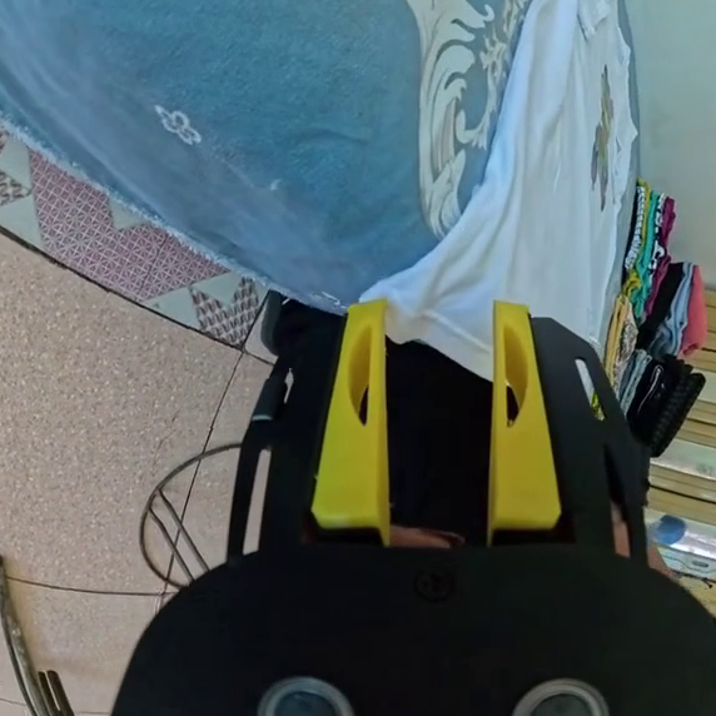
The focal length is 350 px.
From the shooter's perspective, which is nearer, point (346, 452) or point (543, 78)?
point (346, 452)

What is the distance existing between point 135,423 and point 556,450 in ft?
2.230

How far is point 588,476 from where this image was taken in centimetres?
6.2

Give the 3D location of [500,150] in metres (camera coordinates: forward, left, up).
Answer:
(0.163, -0.076, 0.116)

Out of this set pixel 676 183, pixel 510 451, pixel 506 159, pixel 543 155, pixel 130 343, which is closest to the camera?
pixel 510 451

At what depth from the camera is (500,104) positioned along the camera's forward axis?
160mm

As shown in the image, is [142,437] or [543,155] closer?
[543,155]

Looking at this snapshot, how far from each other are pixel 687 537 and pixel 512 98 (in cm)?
205.2

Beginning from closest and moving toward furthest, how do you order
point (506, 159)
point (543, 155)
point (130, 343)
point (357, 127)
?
point (357, 127) → point (506, 159) → point (543, 155) → point (130, 343)

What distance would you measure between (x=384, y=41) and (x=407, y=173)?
0.057m

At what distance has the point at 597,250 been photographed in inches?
18.26

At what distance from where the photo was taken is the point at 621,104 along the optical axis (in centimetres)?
46.4

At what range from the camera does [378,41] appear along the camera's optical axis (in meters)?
0.100

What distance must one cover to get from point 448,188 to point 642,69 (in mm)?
1131

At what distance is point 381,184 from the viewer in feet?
0.453

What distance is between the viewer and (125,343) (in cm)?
52.6

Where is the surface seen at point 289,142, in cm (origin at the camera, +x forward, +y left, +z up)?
(11.4, 2.8, 7.7)

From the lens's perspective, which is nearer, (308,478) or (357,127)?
(308,478)

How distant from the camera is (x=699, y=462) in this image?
1.142 meters

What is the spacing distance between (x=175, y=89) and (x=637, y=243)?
4.037 ft

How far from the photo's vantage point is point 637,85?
0.617m

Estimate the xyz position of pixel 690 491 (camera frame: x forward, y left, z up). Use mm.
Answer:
(1139, -1555, -724)

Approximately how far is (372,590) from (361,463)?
0.094ft
